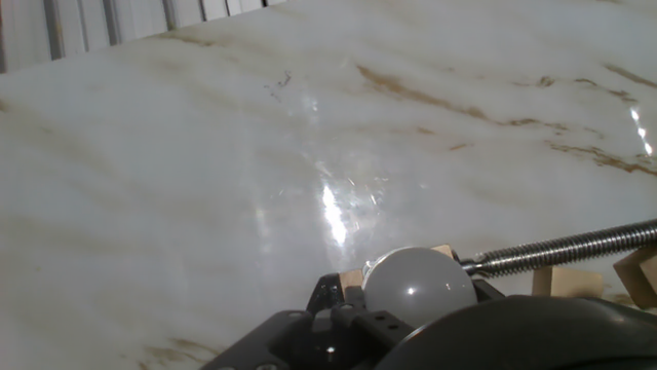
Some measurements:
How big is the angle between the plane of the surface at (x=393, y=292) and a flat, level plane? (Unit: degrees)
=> 33
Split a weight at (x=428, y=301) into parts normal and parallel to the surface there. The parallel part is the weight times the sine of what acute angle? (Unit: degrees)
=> 18
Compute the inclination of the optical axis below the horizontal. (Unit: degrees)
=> 79
